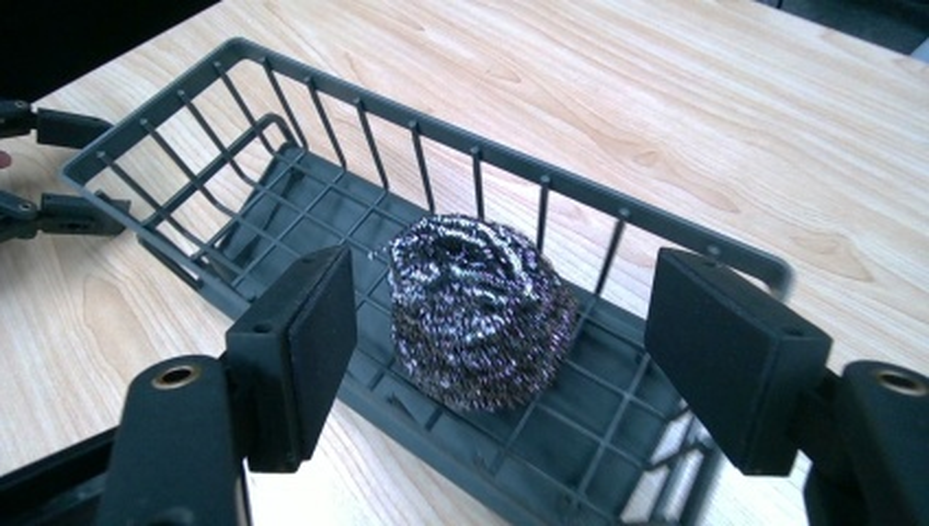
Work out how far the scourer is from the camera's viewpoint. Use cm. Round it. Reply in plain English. The camera is 13 cm from the scourer.
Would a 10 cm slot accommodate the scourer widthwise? yep
